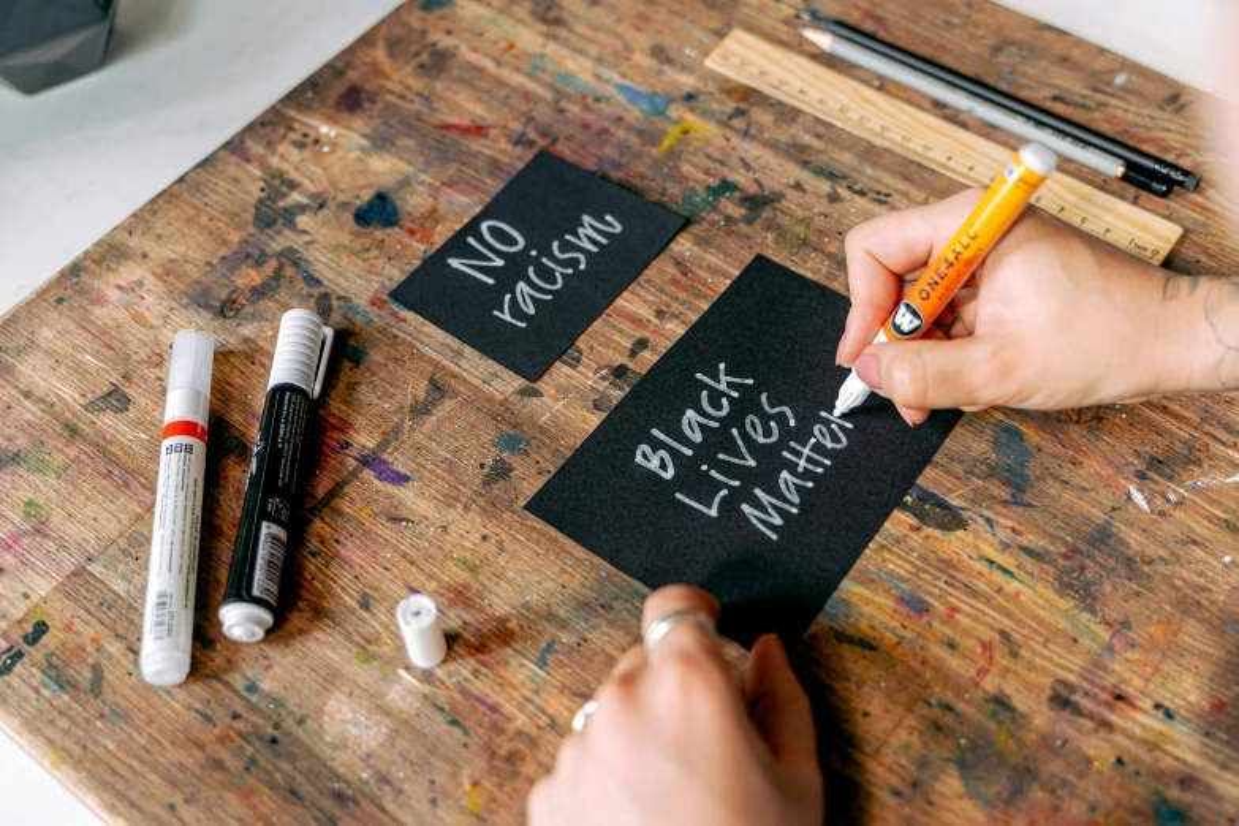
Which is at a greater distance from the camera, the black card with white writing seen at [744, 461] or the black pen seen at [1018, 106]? The black pen is further away.
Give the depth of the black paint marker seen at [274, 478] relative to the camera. Looks like 47.6 centimetres.
